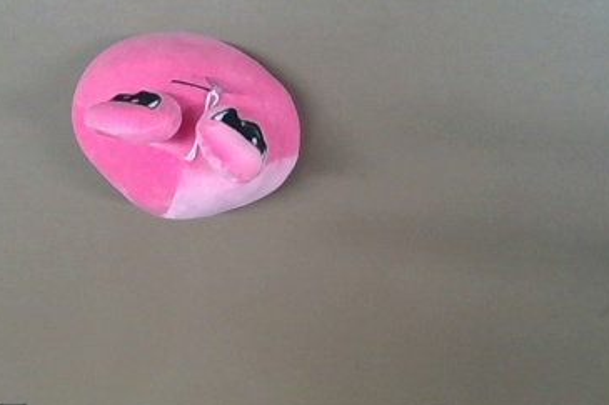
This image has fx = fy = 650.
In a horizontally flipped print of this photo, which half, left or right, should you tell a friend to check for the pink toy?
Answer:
right
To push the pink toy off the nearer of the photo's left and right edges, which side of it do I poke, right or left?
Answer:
right
